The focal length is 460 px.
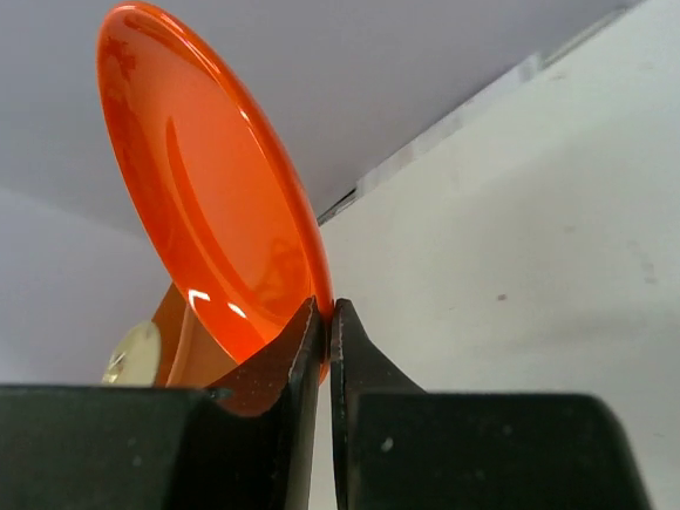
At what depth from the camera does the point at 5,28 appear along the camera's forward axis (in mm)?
547

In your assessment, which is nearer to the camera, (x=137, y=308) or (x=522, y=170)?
(x=522, y=170)

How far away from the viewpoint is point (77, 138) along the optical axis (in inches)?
28.26

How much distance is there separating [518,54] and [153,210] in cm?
41.7

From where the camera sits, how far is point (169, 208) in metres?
0.221

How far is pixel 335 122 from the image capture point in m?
0.610

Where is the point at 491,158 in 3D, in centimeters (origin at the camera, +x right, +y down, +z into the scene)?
(14.5, -9.2, 43.6)

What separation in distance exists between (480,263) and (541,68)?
20.0 centimetres

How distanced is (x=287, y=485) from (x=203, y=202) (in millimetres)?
165

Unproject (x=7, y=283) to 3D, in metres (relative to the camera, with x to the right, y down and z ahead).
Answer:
(-0.602, 0.051, 0.834)

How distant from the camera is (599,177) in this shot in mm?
322

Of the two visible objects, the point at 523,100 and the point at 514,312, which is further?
the point at 523,100

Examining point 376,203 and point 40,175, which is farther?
point 40,175

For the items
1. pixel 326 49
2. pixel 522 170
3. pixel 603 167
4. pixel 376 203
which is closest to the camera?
pixel 603 167

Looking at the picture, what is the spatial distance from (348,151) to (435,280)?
0.291 meters

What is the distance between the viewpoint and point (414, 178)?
0.548m

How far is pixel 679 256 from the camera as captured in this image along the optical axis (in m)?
0.256

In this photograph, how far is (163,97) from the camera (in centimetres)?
18.4

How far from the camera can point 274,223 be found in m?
0.177

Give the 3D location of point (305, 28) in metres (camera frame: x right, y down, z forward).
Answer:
(-0.037, -0.241, 0.488)

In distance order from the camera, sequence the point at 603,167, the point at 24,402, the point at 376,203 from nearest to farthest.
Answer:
1. the point at 24,402
2. the point at 603,167
3. the point at 376,203

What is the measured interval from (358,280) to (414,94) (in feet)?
0.769

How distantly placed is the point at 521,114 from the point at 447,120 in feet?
0.425
